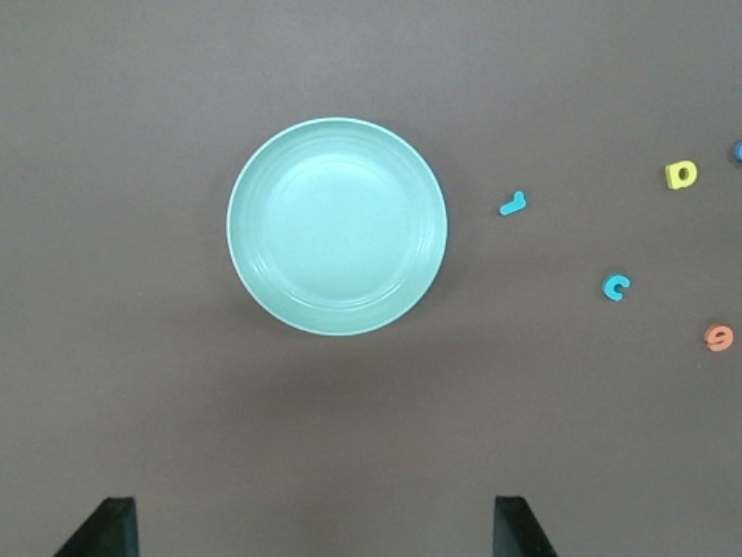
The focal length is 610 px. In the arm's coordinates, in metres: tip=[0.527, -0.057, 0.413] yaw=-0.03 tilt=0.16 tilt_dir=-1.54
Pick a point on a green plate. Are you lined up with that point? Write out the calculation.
Green plate: pixel (335, 219)
Where the gripper would land: (340, 241)
Gap right in the image ≈ -0.004 m
Gap up in the image ≈ 0.021 m
Image right, in the arm's axes = (cos(yaw), sin(yaw)) = (cos(-0.03), sin(-0.03)) = (1.000, -0.030)
Image up, in the arm's axes = (-sin(yaw), cos(yaw)) = (0.030, 1.000)
Move = gap right × image right + gap up × image up = -0.004 × (1.000, -0.030) + 0.021 × (0.030, 1.000) = (-0.003, 0.021) m
Goal = tip + move = (0.527, -0.057) + (-0.003, 0.021) = (0.524, -0.036) m
Length of the move = √((-0.003)² + 0.021²) = 0.021 m
Lined up (within 0.02 m)? 0.021 ≥ 0.02, so no
